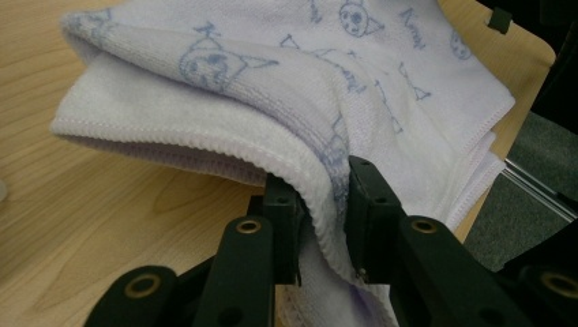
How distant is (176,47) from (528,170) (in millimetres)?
1352

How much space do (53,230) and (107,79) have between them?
0.090 metres

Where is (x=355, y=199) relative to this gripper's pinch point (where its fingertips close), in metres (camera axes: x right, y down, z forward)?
(0.010, 0.003, -0.028)

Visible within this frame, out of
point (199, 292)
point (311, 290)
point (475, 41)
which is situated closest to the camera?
point (199, 292)

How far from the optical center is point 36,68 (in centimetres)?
17.5

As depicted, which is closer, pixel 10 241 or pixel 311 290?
pixel 311 290

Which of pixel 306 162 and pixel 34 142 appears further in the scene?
pixel 34 142

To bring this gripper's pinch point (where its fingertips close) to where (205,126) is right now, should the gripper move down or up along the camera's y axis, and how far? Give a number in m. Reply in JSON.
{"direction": "up", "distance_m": 0.018}

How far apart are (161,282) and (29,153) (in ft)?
0.472

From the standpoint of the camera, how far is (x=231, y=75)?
85 millimetres

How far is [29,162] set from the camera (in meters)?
0.146

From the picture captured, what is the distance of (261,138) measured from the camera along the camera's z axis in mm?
81

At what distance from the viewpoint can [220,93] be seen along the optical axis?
0.278 ft

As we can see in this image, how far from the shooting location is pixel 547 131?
3.994ft

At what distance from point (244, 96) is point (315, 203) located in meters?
0.037

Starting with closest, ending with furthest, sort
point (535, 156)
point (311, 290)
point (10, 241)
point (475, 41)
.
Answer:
1. point (311, 290)
2. point (10, 241)
3. point (475, 41)
4. point (535, 156)

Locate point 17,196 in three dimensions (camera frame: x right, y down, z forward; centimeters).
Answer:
(-12.7, 1.5, 13.7)

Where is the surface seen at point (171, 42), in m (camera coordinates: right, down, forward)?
(-0.035, -0.036, 0.087)

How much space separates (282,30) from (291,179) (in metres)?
0.085

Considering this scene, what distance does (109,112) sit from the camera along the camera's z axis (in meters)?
0.083

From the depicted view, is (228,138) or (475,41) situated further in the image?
(475,41)

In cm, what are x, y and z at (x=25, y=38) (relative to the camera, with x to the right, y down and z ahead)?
(-16.5, -7.8, 18.4)

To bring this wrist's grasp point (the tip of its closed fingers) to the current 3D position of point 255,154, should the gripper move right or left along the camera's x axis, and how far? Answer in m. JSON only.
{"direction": "left", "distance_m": 0.019}

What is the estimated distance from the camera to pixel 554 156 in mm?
1146

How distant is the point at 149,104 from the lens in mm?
83

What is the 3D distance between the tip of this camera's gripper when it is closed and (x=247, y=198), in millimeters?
55

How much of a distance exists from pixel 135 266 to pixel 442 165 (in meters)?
0.161
